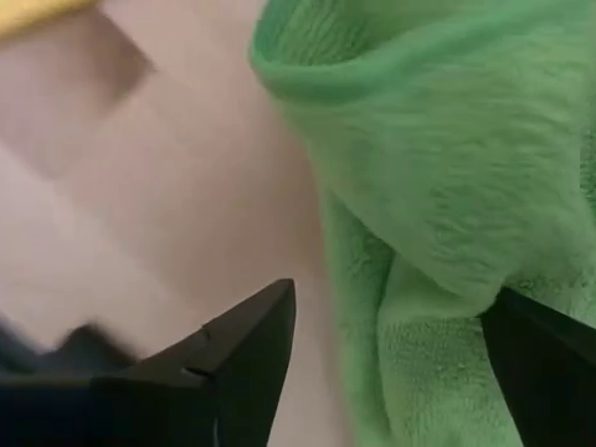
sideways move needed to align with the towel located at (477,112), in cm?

1.5 cm right.

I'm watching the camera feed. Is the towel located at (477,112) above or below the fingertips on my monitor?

Above.

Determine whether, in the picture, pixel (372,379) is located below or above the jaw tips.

Below.

